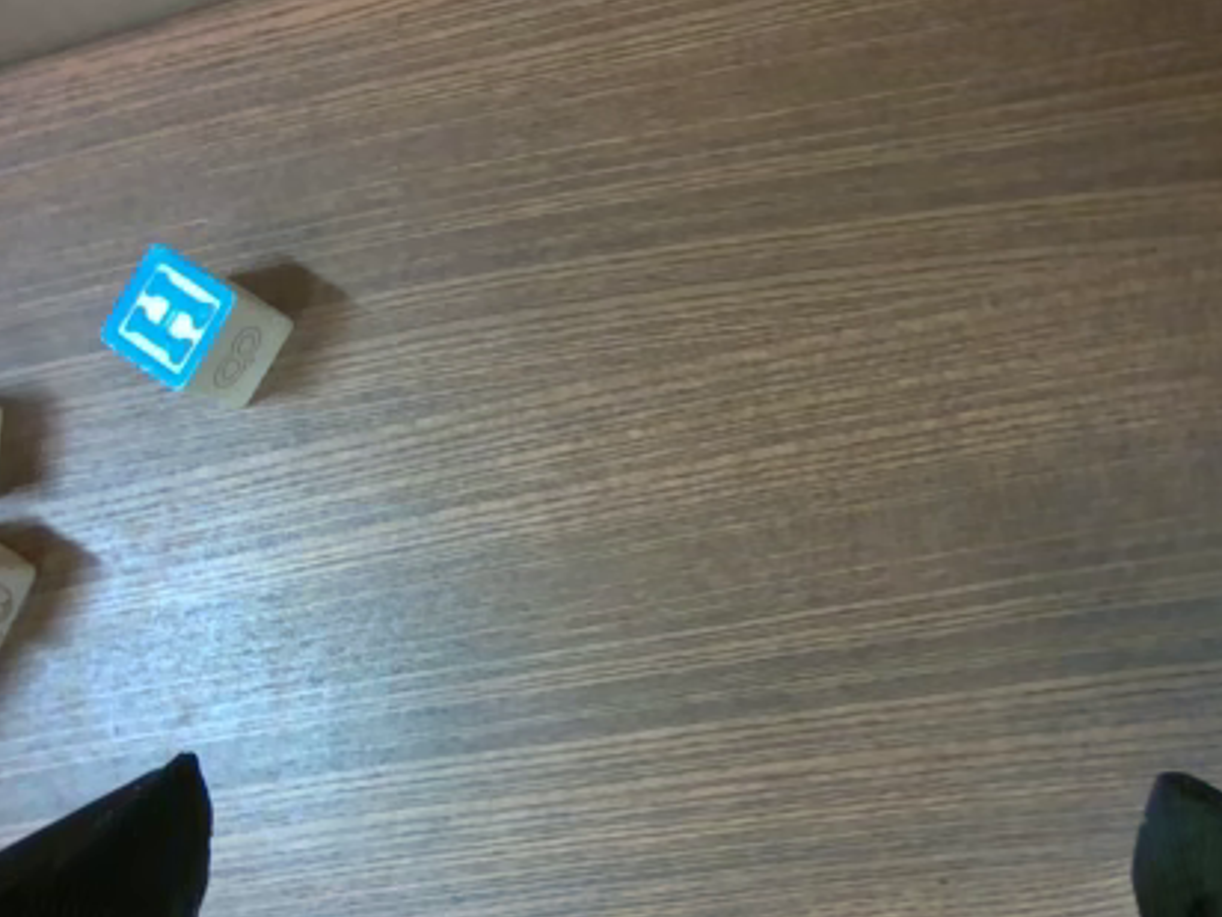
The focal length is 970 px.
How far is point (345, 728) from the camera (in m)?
0.266
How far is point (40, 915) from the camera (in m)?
0.071
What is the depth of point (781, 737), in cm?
24.9
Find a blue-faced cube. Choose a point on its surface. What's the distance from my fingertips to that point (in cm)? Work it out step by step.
Where the fingertips would meet: pixel (671, 819), depth ≈ 9.5 cm
Blue-faced cube: pixel (197, 333), depth ≈ 25.0 cm
Forward = object depth − fingertip depth = 25.0 − 9.5 = 15.5 cm
Right of the fingertips ≈ -12.4 cm
Down from the fingertips ≈ -6.9 cm
Distance = √(forward² + right² + down²) = √(15.5² + (-12.4)² + (-6.9)²) = 21.0 cm
